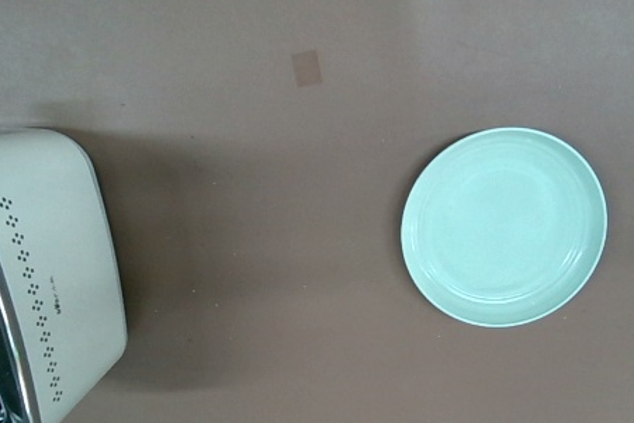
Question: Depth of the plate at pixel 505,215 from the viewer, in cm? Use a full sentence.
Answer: The camera sees the plate at pixel 505,215 at a depth of 53.8 cm.

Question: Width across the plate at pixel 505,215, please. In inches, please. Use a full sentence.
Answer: From the image, the width of the plate at pixel 505,215 is estimated at 7.9 in.

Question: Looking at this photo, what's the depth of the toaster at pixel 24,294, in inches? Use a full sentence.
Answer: From where the picture was taken, the toaster at pixel 24,294 is about 15.6 in away.

